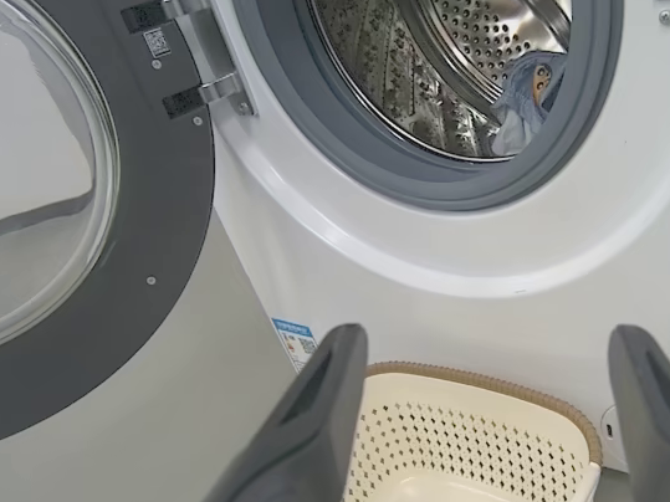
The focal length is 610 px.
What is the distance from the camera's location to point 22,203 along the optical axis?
489mm

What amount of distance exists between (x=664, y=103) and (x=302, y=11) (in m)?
0.328

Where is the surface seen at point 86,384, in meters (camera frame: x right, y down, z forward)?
(-0.201, 0.110, 0.560)

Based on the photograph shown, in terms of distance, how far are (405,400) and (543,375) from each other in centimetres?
14.8

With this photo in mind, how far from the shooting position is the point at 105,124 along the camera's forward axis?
507mm

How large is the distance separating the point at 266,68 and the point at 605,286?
0.333 metres

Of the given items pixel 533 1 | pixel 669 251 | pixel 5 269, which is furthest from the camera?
pixel 533 1

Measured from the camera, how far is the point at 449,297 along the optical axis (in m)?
0.535

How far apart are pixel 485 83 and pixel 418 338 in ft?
1.105

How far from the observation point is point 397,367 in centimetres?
59.5

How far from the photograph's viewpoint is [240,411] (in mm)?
830

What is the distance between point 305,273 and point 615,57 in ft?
1.298

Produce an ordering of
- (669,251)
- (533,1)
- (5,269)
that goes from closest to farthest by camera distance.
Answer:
(669,251) < (5,269) < (533,1)

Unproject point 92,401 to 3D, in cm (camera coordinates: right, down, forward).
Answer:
(-34.0, 21.7, 97.0)

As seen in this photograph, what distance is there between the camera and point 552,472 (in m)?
0.516

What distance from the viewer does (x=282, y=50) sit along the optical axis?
53.4 cm

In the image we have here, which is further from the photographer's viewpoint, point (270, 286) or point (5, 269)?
point (270, 286)

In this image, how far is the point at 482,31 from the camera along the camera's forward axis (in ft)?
2.358

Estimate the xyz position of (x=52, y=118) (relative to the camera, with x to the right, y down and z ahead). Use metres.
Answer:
(-0.198, -0.096, 0.487)

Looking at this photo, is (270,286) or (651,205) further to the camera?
(270,286)

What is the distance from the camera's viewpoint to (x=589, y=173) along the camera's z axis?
1.311ft

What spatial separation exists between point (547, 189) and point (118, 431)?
2.268ft

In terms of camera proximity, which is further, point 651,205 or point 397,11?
point 397,11
